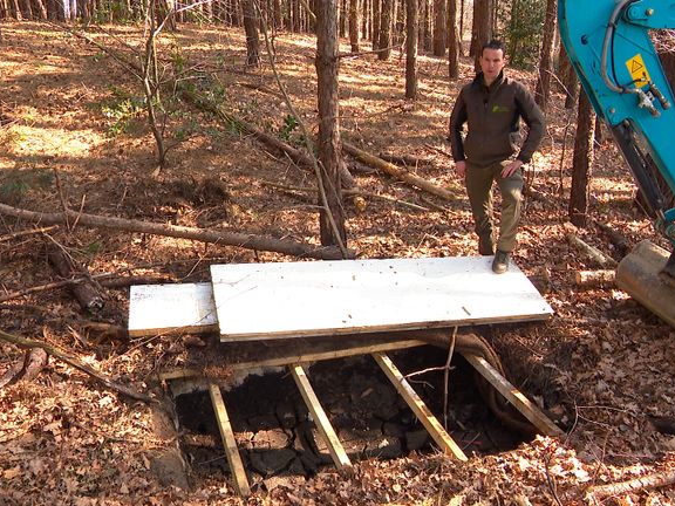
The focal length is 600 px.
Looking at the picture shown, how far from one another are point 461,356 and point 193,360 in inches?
96.8

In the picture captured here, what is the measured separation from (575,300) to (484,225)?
111 cm

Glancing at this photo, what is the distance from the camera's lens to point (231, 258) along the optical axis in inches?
246

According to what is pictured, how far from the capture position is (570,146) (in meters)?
10.5

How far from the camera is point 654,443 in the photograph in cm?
402

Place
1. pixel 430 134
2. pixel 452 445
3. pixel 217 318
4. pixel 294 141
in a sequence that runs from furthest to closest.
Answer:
pixel 430 134, pixel 294 141, pixel 217 318, pixel 452 445

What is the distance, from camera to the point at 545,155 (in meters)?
9.88

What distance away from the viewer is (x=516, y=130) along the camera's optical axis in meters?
5.19

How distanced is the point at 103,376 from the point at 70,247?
2.10m

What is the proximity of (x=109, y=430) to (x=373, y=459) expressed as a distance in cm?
182

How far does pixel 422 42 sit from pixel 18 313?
22404mm

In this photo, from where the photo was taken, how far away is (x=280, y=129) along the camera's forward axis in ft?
29.8

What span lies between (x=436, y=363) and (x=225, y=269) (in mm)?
2161

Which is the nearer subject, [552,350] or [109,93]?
[552,350]

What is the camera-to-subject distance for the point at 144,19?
723cm

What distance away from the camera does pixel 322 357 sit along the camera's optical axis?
5007 mm

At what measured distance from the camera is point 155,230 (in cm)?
593

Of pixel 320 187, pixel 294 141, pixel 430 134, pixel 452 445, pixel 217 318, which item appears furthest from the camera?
pixel 430 134

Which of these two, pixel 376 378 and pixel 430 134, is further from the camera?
pixel 430 134

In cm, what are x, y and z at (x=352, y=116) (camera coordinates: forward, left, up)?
(1071, -26, 245)

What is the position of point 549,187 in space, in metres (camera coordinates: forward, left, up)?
(8.38, -2.96, 0.91)

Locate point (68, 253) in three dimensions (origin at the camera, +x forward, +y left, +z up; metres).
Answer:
(5.61, 2.54, -0.01)

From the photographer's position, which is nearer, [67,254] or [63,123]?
[67,254]
